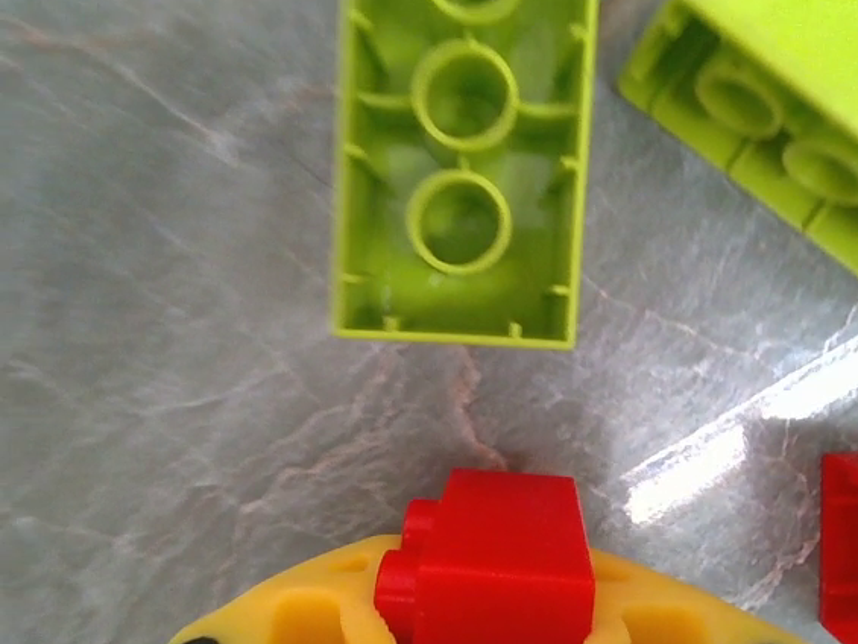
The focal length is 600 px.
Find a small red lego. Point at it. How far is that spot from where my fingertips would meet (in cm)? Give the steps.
Where the fingertips would meet: pixel (486, 576), depth ≈ 9.4 cm
Small red lego: pixel (483, 596), depth ≈ 6.5 cm
Ahead = object depth - fingertip depth = 6.5 - 9.4 = -2.9 cm
Right of the fingertips ≈ -0.1 cm
Down from the fingertips ≈ -0.8 cm
Distance = √(ahead² + right² + down²) = √((-2.9)² + (-0.1)² + (-0.8)²) = 3.0 cm
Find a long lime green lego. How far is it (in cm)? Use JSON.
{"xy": [466, 88], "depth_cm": 8.7}
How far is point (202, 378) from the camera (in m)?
0.101
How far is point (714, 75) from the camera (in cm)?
7.8
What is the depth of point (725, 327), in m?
0.101
